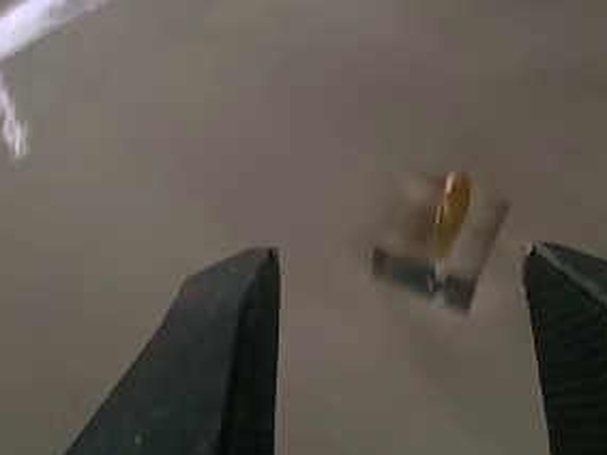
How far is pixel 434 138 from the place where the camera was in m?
0.275

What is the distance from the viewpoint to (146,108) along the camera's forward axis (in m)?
0.284

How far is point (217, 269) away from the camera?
0.090 metres

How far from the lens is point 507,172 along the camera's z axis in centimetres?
26.6

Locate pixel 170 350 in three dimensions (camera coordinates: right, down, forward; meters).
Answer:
(-0.011, 0.011, 0.074)

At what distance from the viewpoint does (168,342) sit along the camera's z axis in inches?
2.95

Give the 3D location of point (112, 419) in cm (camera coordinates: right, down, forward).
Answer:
(-1.5, 1.5, 6.8)

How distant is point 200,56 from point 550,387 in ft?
0.754

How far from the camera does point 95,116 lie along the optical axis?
0.922ft

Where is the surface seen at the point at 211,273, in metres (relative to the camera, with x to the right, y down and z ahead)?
(-0.009, 0.005, 0.088)

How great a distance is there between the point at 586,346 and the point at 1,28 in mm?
276

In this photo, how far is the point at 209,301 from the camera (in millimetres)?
81

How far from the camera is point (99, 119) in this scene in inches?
11.03

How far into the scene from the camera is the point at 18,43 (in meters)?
0.301
